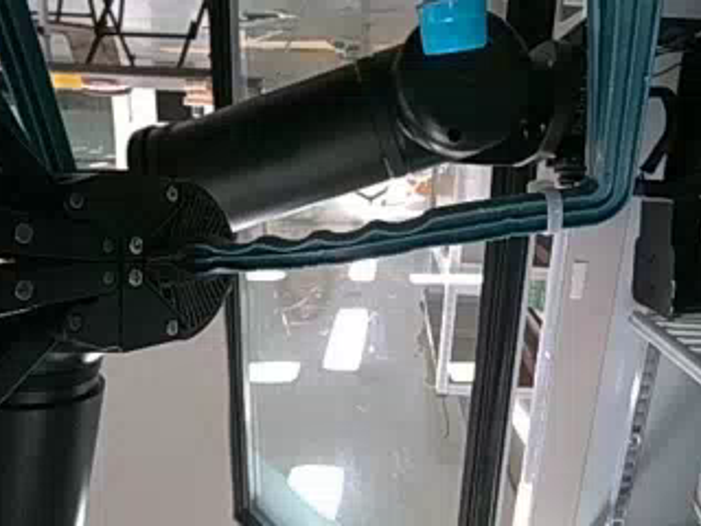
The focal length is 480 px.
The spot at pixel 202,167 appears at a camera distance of 28.1 cm.
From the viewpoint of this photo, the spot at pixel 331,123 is 26.5 cm away.
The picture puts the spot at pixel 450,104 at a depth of 23.8 cm.
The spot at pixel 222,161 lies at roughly 27.8 cm from the camera.
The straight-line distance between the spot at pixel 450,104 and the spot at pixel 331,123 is 6.7 cm.
